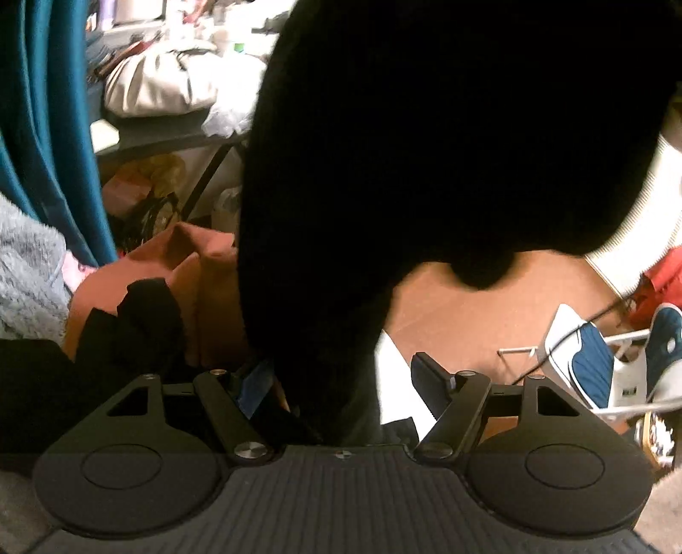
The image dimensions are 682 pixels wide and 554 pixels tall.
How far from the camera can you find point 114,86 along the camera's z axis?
13.35 inches

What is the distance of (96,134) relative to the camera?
1.077 ft

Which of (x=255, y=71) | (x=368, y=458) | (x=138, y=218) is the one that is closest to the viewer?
(x=368, y=458)

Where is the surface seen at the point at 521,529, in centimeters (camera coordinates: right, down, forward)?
(2.9, 4.1, 3.4)

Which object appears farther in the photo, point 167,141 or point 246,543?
point 167,141

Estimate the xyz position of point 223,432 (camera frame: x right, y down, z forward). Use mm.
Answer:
(-28, 35, 65)

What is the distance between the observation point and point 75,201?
1.029 feet

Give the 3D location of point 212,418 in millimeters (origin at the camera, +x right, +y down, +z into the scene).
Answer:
(-33, 34, 70)

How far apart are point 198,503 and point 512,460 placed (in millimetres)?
61

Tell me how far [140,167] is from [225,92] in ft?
1.591

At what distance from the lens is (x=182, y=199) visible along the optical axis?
821 mm

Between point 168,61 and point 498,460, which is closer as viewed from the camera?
point 498,460

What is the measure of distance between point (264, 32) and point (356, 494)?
0.931 metres

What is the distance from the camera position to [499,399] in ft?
0.278

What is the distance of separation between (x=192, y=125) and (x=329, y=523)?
1.660 feet

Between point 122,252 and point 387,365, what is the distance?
653mm

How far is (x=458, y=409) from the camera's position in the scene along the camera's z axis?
0.253ft

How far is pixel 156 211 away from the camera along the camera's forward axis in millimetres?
686

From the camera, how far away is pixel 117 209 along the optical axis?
2.142ft

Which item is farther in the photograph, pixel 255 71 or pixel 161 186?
pixel 161 186

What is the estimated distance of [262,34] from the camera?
0.597 meters

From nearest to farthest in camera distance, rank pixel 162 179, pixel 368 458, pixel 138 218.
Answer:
pixel 368 458, pixel 138 218, pixel 162 179

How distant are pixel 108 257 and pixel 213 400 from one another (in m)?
0.503
